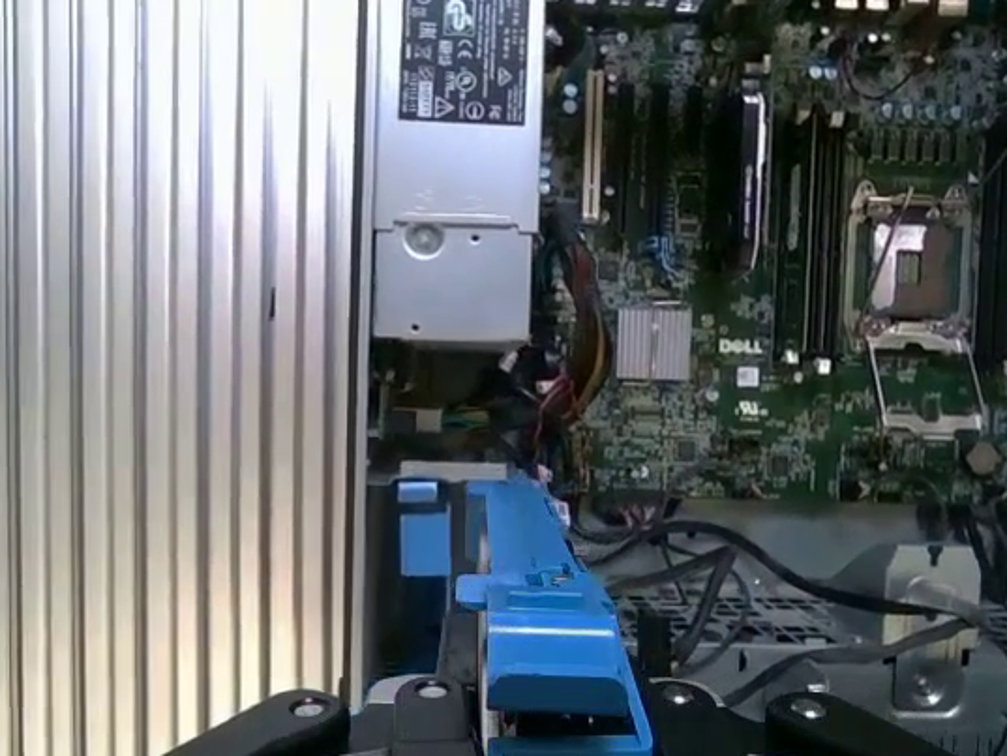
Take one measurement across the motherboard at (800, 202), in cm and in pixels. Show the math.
Actual size ≈ 29.0 cm
Edge pixels: (794, 499), (804, 21)
Size in the image = √((804 − 794)² + (499 − 21)²) = 478 px
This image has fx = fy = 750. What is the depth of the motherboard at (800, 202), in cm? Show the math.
Depth = focal length × actual size ÷ size in the image = 750 × 29.0 ÷ 478 = 45.5 cm
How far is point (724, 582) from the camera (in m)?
0.47
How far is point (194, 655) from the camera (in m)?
0.48
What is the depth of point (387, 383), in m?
0.34
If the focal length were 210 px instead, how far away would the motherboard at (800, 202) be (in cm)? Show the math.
Depth = focal length × actual size ÷ size in the image = 210 × 29.0 ÷ 478 = 12.7 cm
